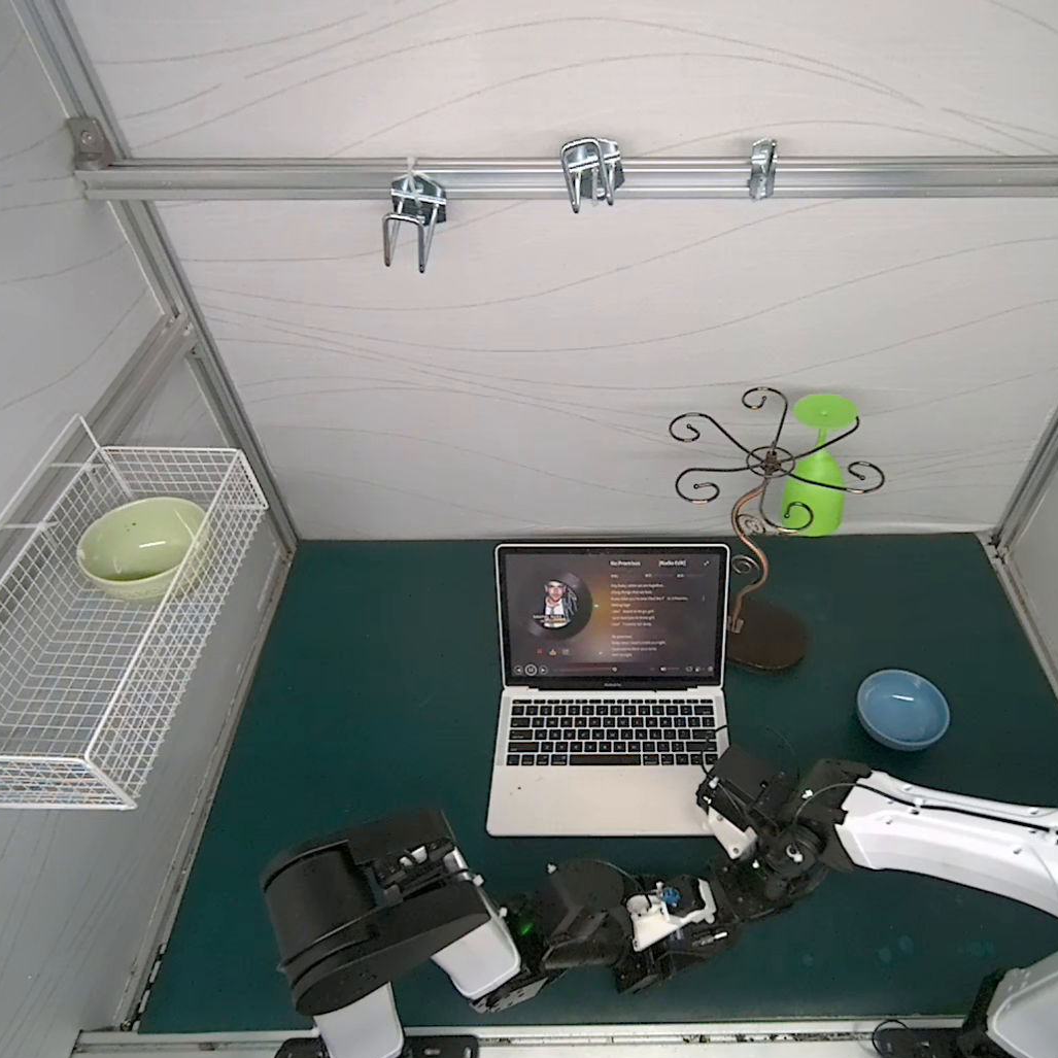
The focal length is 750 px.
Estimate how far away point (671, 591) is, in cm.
99.9
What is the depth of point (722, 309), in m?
0.983
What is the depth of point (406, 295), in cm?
95.3
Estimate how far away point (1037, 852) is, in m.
0.487
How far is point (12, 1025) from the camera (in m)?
0.688
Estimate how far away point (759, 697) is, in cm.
104.0
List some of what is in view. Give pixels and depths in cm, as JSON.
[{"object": "green bowl", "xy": [132, 548], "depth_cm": 74.6}, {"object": "white wire basket", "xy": [56, 661], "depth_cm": 69.6}, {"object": "dark metal cup stand", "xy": [771, 638], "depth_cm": 109.9}, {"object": "small metal hook", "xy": [761, 179], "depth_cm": 79.5}, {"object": "aluminium top rail", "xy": [95, 174], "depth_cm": 78.0}, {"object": "green plastic goblet", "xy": [813, 497], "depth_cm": 97.6}]
